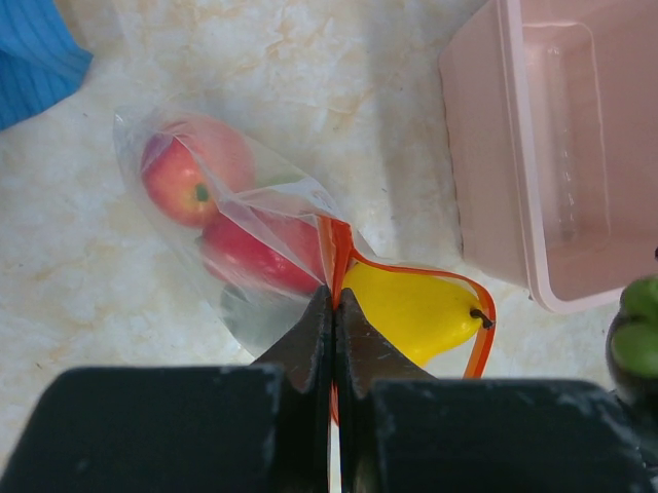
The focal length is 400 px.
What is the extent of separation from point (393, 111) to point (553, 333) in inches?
13.57

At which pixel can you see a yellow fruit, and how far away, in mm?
(411, 308), 225 mm

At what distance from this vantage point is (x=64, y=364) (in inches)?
14.27

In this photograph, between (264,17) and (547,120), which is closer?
(264,17)

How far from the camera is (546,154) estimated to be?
487 mm

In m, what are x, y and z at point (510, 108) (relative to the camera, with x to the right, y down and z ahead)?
(0.138, -0.109, 0.313)

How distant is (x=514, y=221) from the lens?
1.108ft

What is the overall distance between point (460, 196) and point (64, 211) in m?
0.392

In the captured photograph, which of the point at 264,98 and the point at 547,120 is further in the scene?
the point at 547,120

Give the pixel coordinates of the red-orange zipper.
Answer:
(335, 248)

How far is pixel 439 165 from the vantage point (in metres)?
0.450

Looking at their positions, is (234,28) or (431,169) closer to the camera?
(234,28)

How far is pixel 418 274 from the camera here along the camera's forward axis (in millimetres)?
232

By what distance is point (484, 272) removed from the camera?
428 mm

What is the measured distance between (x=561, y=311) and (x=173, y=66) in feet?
1.334

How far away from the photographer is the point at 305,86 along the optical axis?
0.405 m

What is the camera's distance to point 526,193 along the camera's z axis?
1.029 feet

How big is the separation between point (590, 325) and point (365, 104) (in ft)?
1.343

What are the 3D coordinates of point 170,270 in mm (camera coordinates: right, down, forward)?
(-157, 23, 382)
